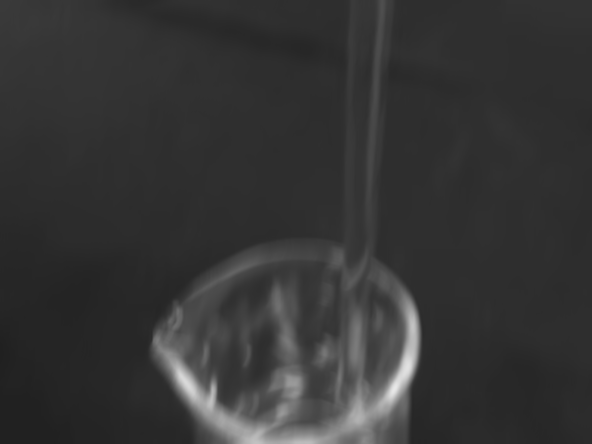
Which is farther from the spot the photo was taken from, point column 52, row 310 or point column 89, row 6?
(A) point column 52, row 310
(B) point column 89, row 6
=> B
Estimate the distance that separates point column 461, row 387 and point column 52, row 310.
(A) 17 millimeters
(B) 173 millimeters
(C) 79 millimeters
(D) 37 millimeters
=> B
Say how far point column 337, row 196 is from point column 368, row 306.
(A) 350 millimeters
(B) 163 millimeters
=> B
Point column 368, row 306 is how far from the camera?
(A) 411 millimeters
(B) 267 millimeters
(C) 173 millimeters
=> B
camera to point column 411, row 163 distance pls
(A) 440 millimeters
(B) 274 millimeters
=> A
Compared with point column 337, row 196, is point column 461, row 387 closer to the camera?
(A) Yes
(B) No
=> A
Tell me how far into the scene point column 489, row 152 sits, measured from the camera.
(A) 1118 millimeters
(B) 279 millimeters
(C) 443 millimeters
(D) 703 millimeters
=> C
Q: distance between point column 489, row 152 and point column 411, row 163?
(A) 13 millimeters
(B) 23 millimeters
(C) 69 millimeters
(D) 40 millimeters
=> D
